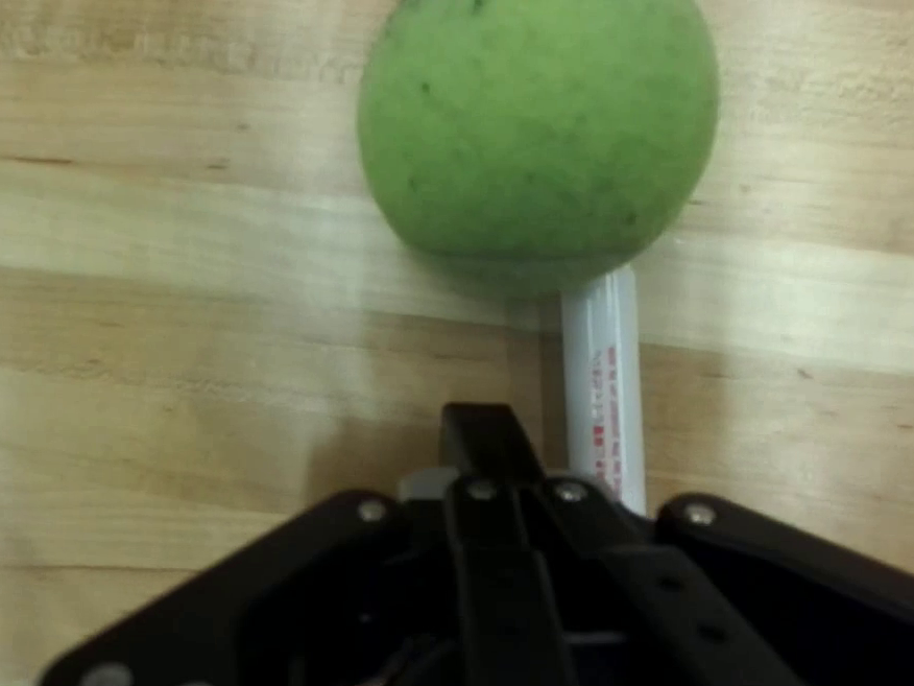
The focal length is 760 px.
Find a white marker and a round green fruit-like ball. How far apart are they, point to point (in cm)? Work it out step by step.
White marker: pixel (604, 387), depth ~ 16.0 cm
Round green fruit-like ball: pixel (538, 126), depth ~ 11.6 cm
Offset across the image ~ 4.7 cm
Depth offset = 16.0 - 11.6 = 4.4 cm
Total distance = sqrt(offset across the image**2 + depth offset**2) = sqrt(4.7**2 + 4.4**2) = 6.4 cm
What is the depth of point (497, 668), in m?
0.078
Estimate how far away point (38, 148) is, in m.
0.192
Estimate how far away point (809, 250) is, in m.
0.170
